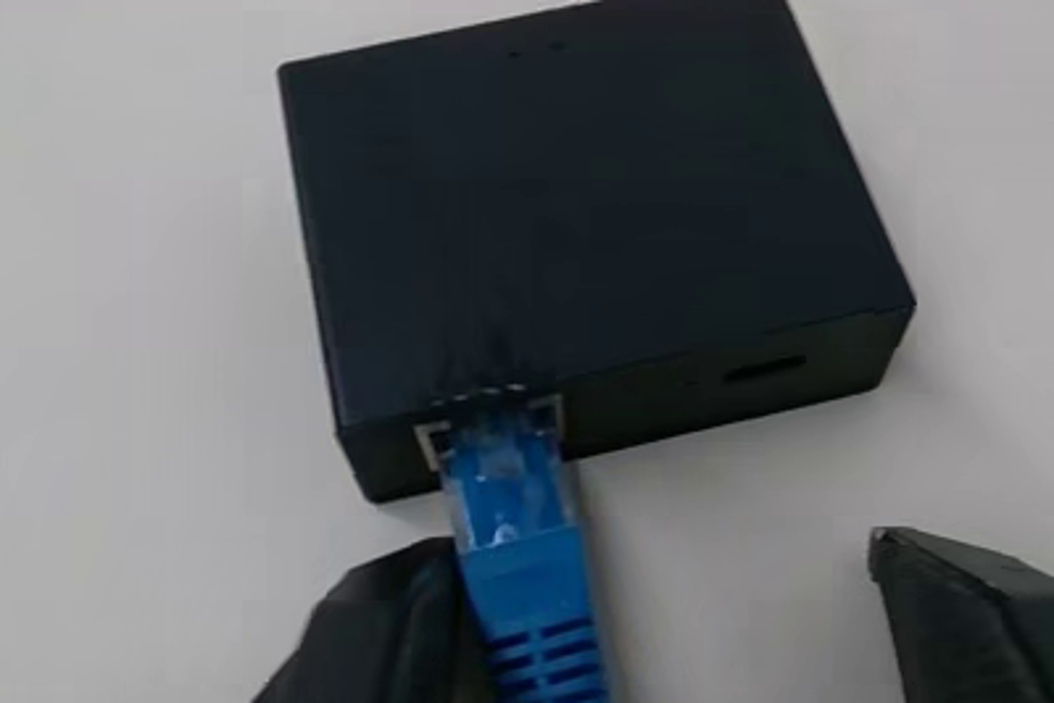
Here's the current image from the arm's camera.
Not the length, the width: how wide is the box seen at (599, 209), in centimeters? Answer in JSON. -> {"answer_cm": 5.4}
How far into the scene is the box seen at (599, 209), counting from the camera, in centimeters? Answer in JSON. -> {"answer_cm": 10.0}
